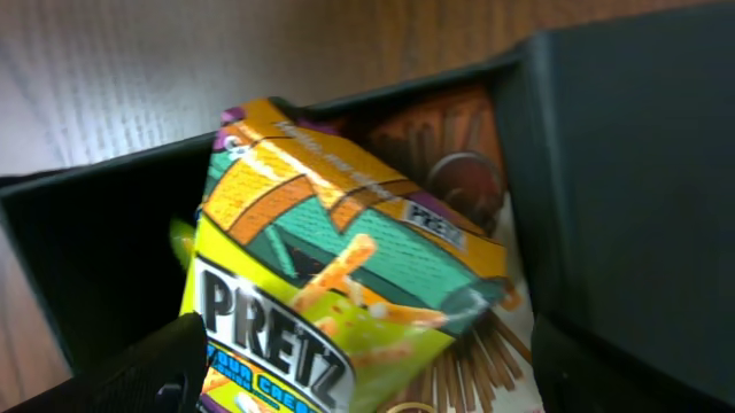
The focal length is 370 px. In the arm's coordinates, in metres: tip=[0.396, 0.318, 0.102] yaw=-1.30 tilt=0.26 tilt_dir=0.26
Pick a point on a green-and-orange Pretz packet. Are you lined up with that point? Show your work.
Green-and-orange Pretz packet: pixel (346, 274)
Where the gripper would land: (363, 329)
Gap right in the image ≈ -0.004 m
Gap up in the image ≈ 0.016 m
Image right, in the arm's axes = (cos(yaw), sin(yaw)) = (cos(-1.30), sin(-1.30)) = (0.267, -0.964)
Image up, in the arm's axes = (-sin(yaw), cos(yaw)) = (0.964, 0.267)
Move = gap right * image right + gap up * image up = -0.004 * (0.267, -0.964) + 0.016 * (0.964, 0.267) = (0.014, 0.008) m
Target = tip + move = (0.396, 0.318) + (0.014, 0.008) = (0.410, 0.326) m
Length of the move = sqrt(0.014^2 + 0.008^2) = 0.016 m
Lined up (within 0.02 m)? 0.016 < 0.02, so yes
